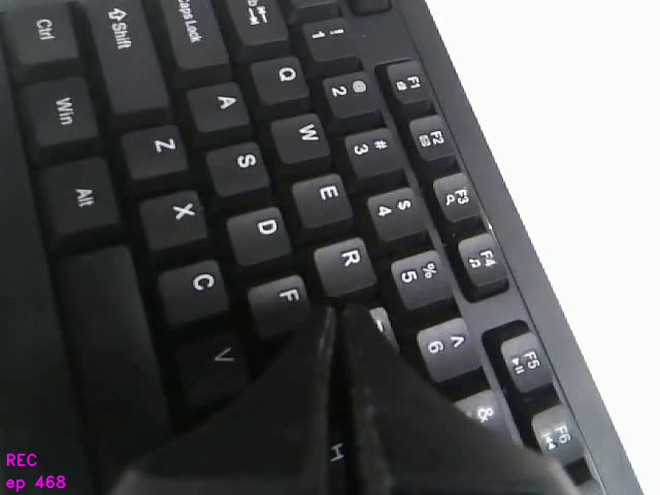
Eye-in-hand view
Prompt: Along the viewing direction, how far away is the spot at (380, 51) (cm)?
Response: 16.0 centimeters

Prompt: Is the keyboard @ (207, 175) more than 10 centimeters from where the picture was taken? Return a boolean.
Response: true

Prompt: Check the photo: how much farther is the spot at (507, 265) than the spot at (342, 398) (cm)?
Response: 4.2 centimeters

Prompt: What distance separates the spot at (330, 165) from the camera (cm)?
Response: 14.4 centimeters

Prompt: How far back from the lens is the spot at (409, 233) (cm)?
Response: 14.0 centimeters

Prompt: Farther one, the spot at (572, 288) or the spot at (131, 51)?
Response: the spot at (572, 288)

